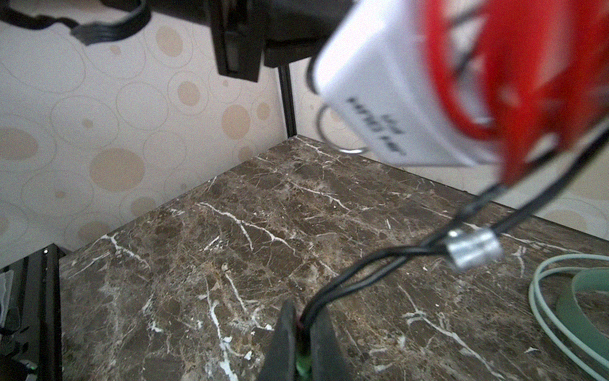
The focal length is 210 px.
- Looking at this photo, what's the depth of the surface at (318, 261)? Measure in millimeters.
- 385 mm
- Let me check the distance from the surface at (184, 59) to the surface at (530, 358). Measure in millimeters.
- 818 mm
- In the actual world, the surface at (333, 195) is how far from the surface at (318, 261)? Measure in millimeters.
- 183 mm
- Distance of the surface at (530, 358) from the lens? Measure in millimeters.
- 256 mm
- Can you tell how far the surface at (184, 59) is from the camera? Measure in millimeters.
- 545 mm
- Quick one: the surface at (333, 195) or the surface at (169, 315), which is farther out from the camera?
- the surface at (333, 195)
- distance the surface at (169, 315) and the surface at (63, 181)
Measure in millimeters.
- 391 mm
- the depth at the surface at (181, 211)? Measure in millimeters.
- 528 mm
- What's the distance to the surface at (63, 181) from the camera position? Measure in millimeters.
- 463 mm
